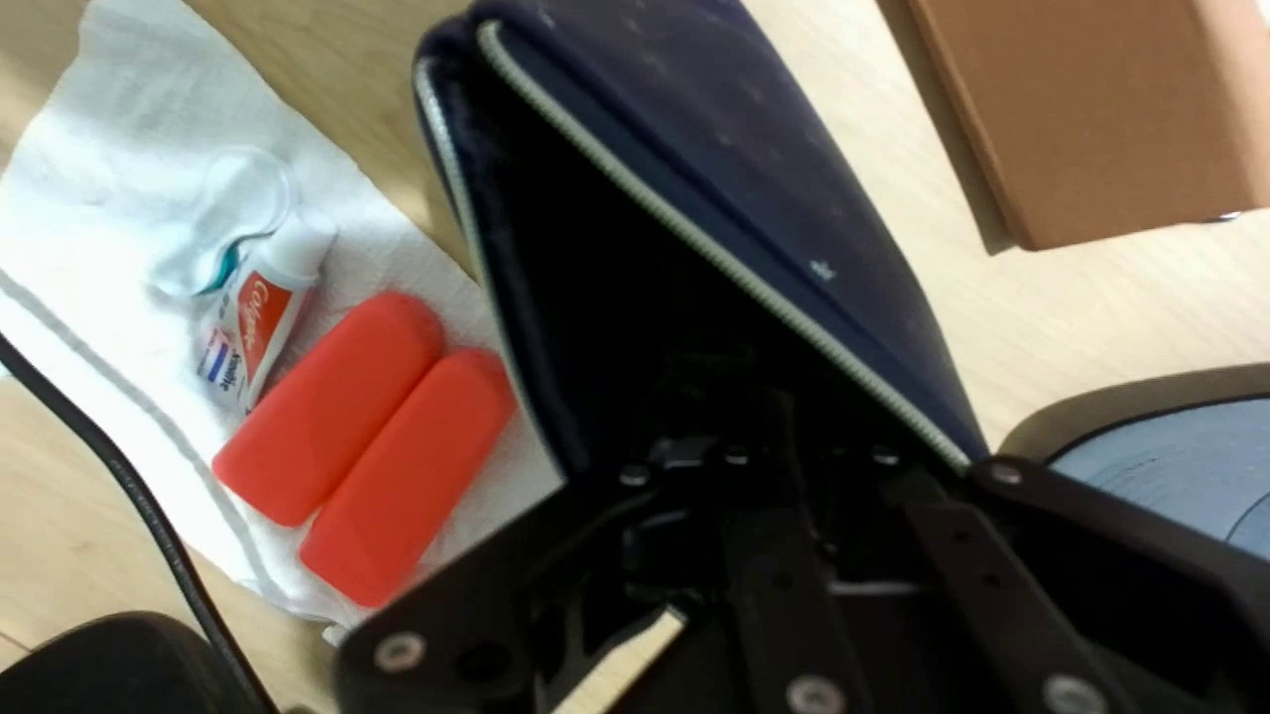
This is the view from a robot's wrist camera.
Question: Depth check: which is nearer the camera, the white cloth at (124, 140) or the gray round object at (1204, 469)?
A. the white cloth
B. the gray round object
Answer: B

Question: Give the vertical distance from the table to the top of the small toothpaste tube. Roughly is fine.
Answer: 1in

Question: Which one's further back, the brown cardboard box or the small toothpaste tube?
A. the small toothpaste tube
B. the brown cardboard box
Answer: A

